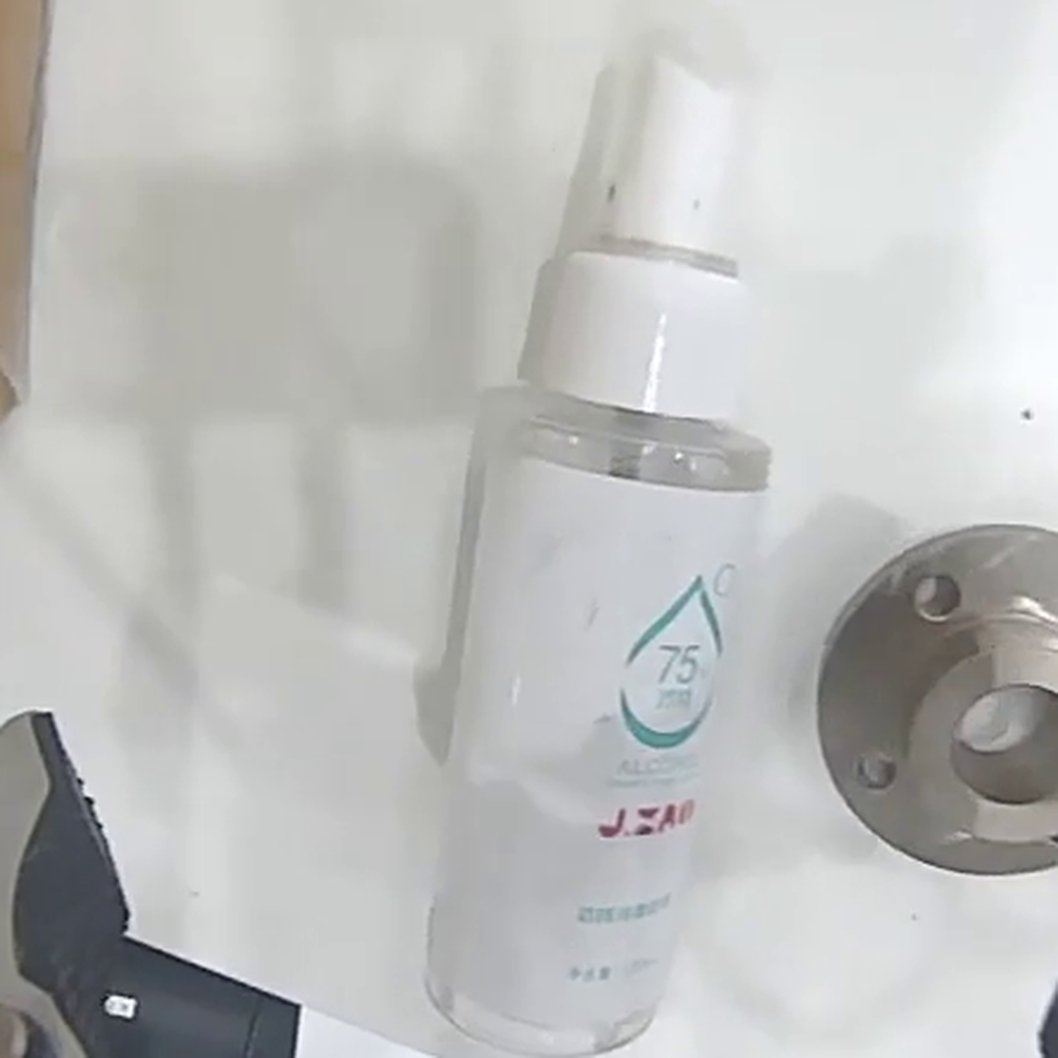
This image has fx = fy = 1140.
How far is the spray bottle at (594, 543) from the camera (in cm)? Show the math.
Real span: about 4.1 cm
Edge pixels: (461, 522), (745, 567)
Apparent span = sqrt((745 - 461)^2 + (567 - 522)^2) = 288 px
Distance from the camera = focal length * real span / apparent span = 1140 * 4.1 / 288 = 16.2 cm
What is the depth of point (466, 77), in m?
0.168
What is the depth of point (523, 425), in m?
0.153
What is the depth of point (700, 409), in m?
0.151
